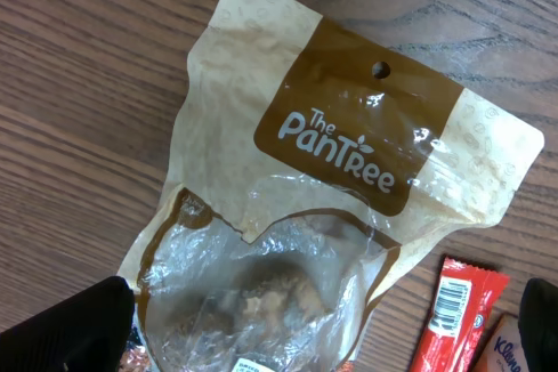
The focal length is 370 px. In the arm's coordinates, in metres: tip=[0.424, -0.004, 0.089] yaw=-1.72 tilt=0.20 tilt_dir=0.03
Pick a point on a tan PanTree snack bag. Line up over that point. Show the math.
Tan PanTree snack bag: pixel (345, 159)
Spot straight below the gripper: (325, 206)
Offset right in the picture ≈ 0.008 m
Offset up in the picture ≈ 0.021 m
Picture right, in the arm's axes = (cos(yaw), sin(yaw)) = (cos(-1.72), sin(-1.72)) = (-0.149, -0.989)
Picture up, in the arm's axes = (-sin(yaw), cos(yaw)) = (0.989, -0.149)
Move = offset right × picture right + offset up × picture up = 0.008 × (-0.149, -0.989) + 0.021 × (0.989, -0.149) = (0.020, -0.011) m
Target = tip + move = (0.424, -0.004) + (0.020, -0.011) = (0.444, -0.015) m
Distance to move = √(0.020² + (-0.011)²) = 0.023 m
Already lined up (within 0.02 m)? 0.023 ≥ 0.02, so no
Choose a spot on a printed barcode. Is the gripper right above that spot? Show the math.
Printed barcode: pixel (453, 291)
Spot straight below the gripper: (325, 206)
Offset right in the picture ≈ 0.066 m
Offset up in the picture ≈ -0.052 m
Picture right, in the arm's axes = (cos(yaw), sin(yaw)) = (cos(-1.72), sin(-1.72)) = (-0.149, -0.989)
Picture up, in the arm's axes = (-sin(yaw), cos(yaw)) = (0.989, -0.149)
Move = offset right × picture right + offset up × picture up = 0.066 × (-0.149, -0.989) + (-0.052) × (0.989, -0.149) = (-0.061, -0.058) m
Target = tip + move = (0.424, -0.004) + (-0.061, -0.058) = (0.363, -0.062) m
Distance to move = √((-0.061)² + (-0.058)²) = 0.084 m
Lined up (within 0.02 m)? 0.084 ≥ 0.02, so no
